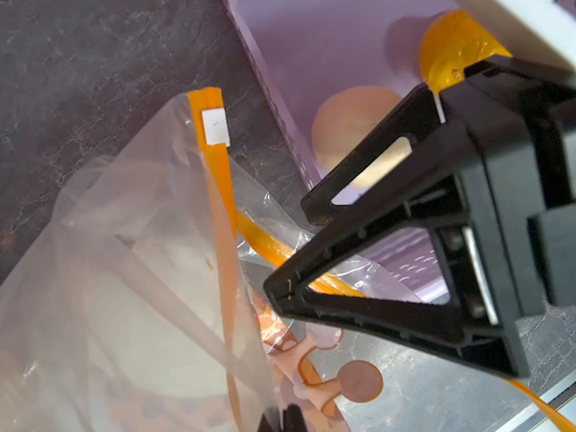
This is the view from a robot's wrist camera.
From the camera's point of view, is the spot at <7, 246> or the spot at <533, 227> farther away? The spot at <7, 246>.
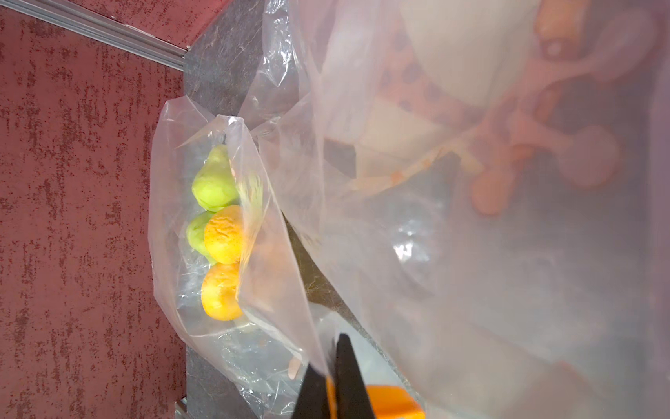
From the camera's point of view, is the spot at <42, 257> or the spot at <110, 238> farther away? The spot at <110, 238>.
